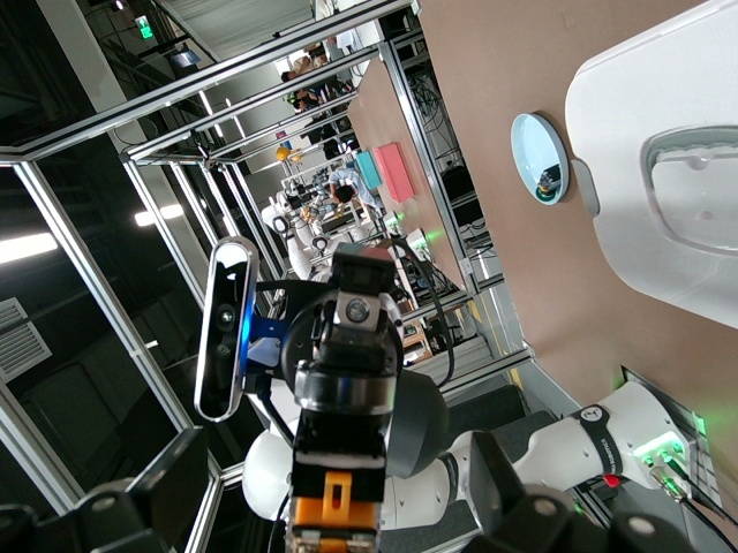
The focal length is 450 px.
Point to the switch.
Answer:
(337, 495)

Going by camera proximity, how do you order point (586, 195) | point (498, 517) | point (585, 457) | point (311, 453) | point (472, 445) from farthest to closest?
point (585, 457) > point (586, 195) > point (311, 453) > point (472, 445) > point (498, 517)

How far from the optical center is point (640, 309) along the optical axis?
0.746 metres

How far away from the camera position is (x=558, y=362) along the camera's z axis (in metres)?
1.264

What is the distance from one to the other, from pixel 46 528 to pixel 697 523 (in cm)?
109.7

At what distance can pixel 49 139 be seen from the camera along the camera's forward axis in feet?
4.010

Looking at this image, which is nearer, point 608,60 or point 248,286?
point 248,286

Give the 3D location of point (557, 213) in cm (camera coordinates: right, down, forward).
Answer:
(37.6, -13.1, 90.1)

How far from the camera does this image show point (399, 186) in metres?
2.693

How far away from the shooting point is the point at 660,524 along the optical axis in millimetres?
94

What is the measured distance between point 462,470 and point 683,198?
0.616 meters

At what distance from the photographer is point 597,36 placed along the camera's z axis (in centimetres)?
58.4

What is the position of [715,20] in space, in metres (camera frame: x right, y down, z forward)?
(0.199, -0.150, 0.258)

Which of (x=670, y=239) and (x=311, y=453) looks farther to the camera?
(x=670, y=239)

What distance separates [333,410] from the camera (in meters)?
0.265

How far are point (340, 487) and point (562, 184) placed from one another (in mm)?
705

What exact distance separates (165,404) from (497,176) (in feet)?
4.058

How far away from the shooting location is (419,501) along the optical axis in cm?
75.4
